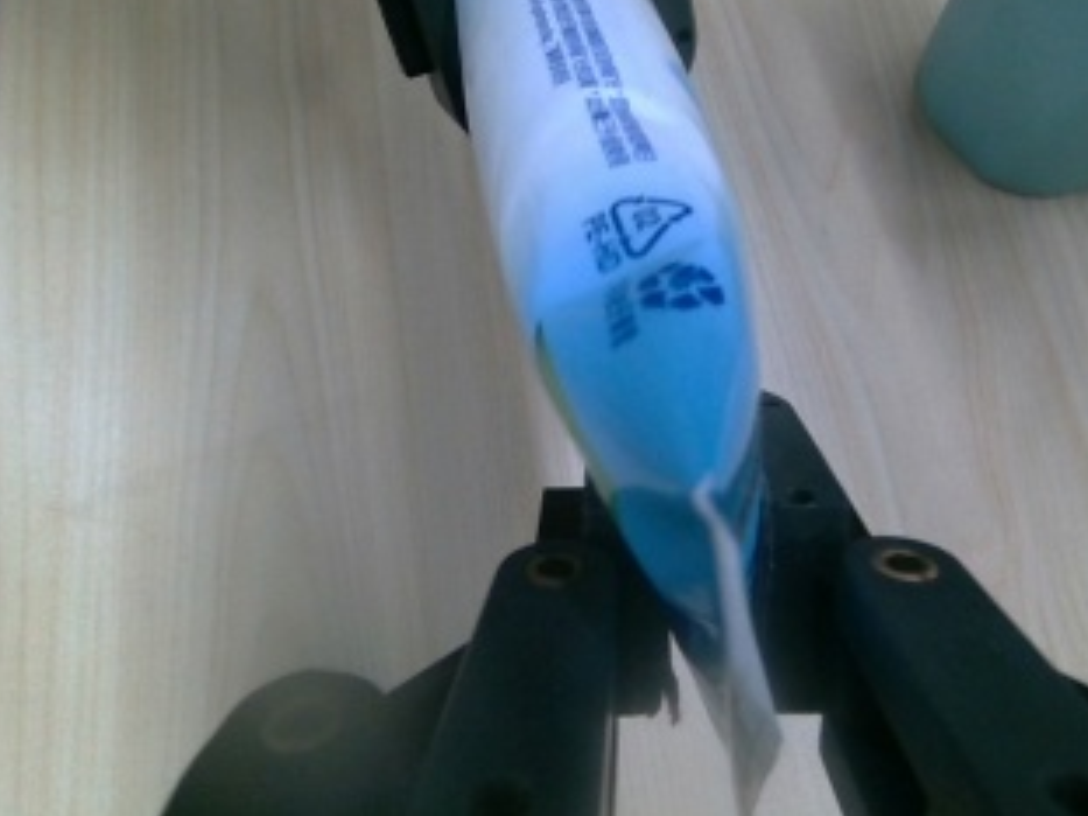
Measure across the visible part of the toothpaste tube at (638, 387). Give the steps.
Real size: about 2.1 cm
Edge pixels: (561, 408), (754, 358)
Size in the image = sqrt((754 - 561)^2 + (408 - 358)^2) = 199 px
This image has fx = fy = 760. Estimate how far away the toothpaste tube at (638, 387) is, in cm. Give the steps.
Depth = focal length * real size / size in the image = 760 * 2.1 / 199 = 8.0 cm
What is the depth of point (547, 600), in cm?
7.0
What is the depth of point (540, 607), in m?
0.069
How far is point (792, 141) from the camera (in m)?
0.234
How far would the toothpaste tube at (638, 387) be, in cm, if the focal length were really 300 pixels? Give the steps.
Depth = focal length * real size / size in the image = 300 * 2.1 / 199 = 3.2 cm
